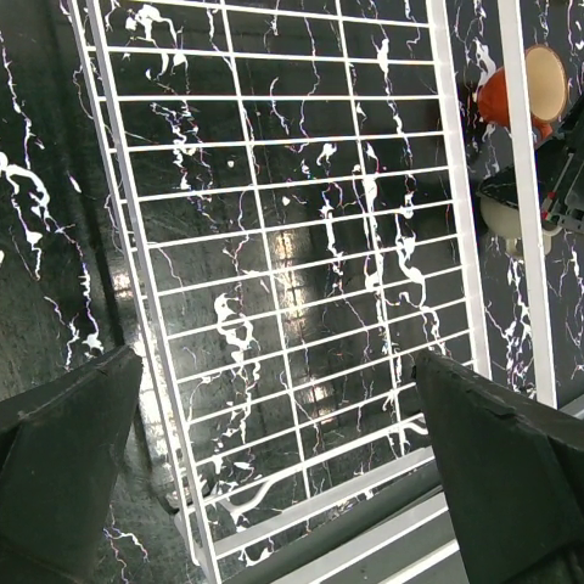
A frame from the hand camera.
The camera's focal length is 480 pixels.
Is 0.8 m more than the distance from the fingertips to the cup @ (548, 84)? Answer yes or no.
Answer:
yes
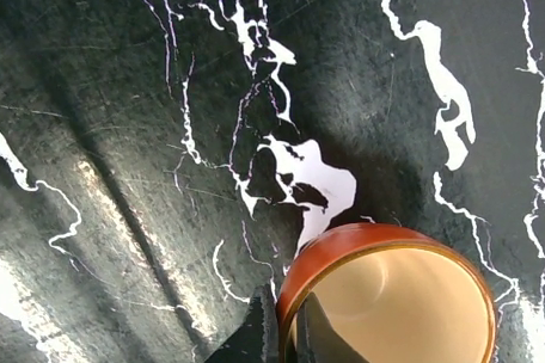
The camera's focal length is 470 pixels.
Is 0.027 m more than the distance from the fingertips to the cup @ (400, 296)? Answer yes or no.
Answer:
no
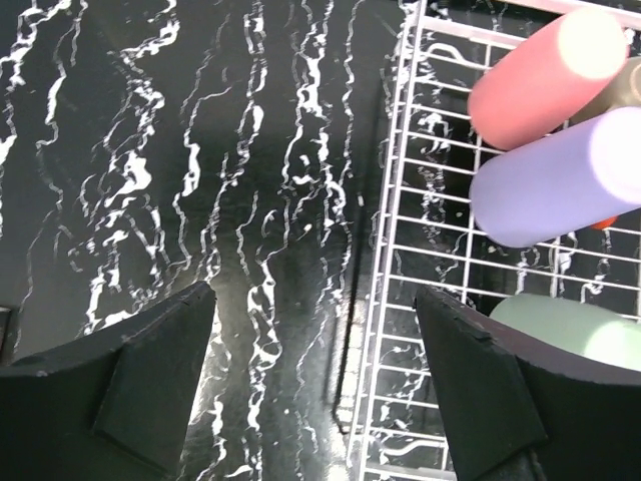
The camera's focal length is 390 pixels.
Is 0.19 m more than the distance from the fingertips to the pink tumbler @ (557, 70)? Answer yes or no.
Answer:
no
